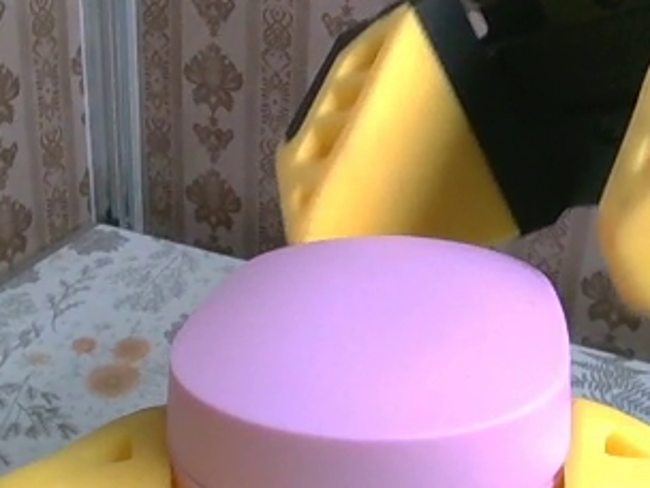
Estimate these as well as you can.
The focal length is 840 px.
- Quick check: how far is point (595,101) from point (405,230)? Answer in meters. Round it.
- About 0.06 metres.
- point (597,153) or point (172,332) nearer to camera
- Point (597,153) is nearer the lens.
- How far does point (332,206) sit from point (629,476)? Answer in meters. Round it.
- roughly 0.09 metres
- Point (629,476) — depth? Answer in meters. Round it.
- Around 0.07 metres.
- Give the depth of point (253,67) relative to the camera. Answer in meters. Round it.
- Around 0.82 metres.
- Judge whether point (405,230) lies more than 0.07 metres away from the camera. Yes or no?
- Yes.
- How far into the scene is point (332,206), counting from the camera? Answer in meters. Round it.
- It's roughly 0.15 metres from the lens.
